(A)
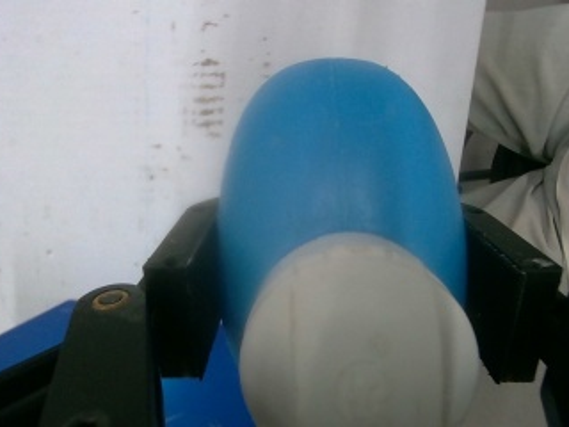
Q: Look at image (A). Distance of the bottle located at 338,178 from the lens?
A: 7.8 cm.
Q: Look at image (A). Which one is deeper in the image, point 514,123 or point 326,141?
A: Point 514,123.
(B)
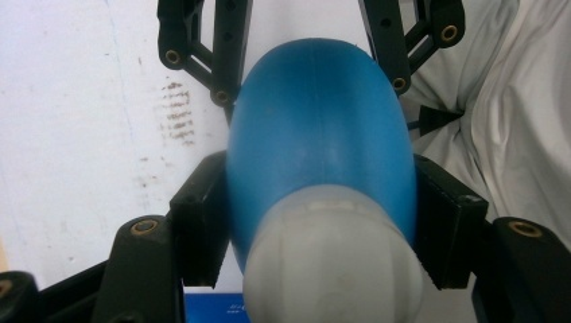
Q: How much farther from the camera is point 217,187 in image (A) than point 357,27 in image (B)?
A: 7.8 cm.
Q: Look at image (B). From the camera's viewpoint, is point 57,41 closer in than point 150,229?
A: No.
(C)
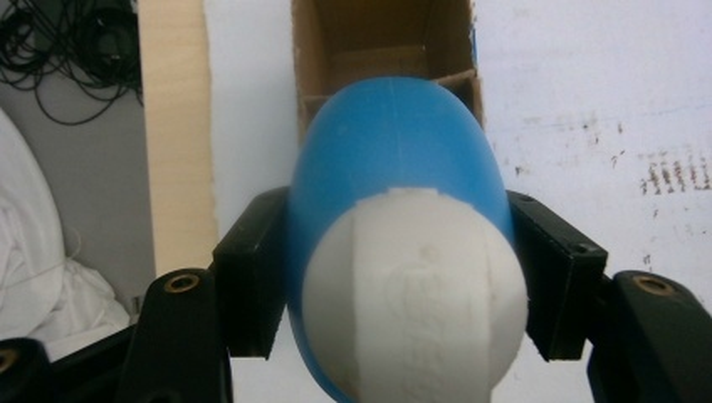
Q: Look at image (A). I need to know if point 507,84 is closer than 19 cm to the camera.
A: No.
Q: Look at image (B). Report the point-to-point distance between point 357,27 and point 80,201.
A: 38.8 cm.
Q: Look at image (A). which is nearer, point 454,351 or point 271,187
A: Point 454,351.
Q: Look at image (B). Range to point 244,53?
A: 11.0 cm.
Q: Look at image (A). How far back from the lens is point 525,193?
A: 48.2 cm.
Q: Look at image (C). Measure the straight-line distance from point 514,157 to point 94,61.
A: 123.2 cm.
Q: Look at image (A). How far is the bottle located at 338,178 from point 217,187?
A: 31.5 cm.
